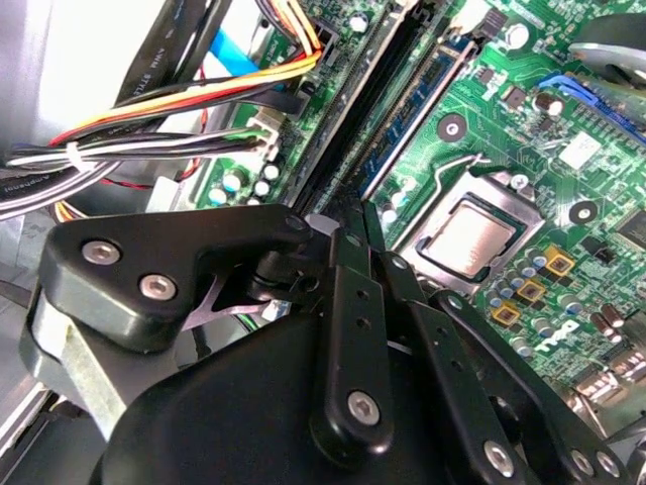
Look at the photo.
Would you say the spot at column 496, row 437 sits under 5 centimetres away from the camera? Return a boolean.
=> false
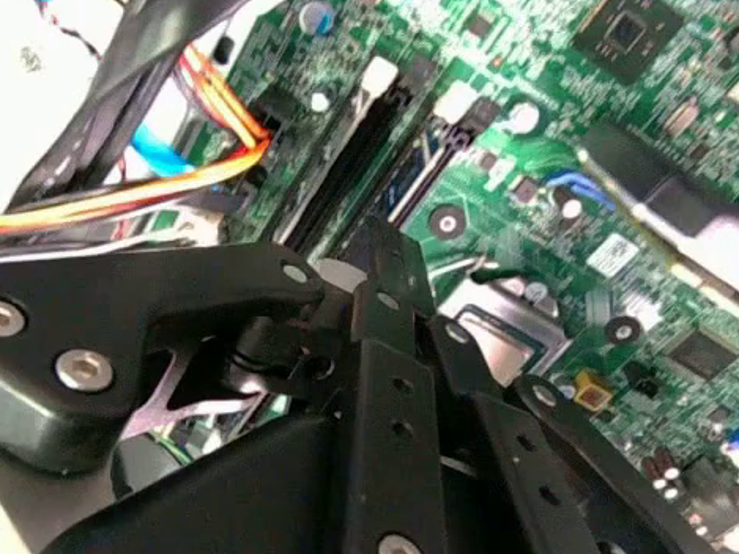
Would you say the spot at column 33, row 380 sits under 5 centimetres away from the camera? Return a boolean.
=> false
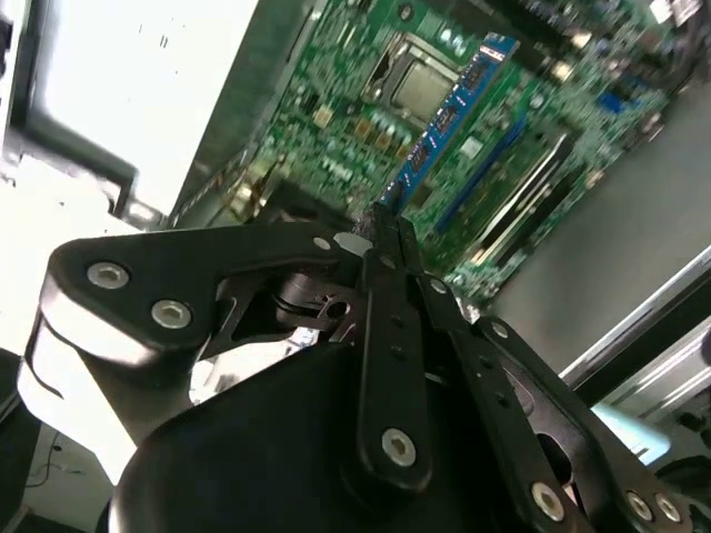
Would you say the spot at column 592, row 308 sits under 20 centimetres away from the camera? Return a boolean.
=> false
